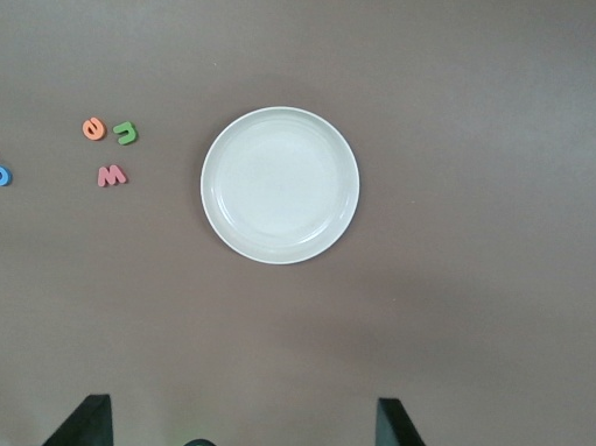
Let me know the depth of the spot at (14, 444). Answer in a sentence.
As far as I can tell, the spot at (14, 444) is 656 millimeters from the camera.
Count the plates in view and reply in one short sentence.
There is one plate.
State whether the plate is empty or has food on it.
It is empty
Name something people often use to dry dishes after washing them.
A tea towel
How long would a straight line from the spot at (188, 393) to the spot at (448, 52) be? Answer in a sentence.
Going straight from the spot at (188, 393) to the spot at (448, 52) covers 582 millimeters.
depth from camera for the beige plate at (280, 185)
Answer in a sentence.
The depth at the beige plate at (280, 185) is 586 millimeters.
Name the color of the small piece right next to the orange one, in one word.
Green
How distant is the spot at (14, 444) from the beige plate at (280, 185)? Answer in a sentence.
The actual distance between the beige plate at (280, 185) and the spot at (14, 444) is close to 572 millimeters.
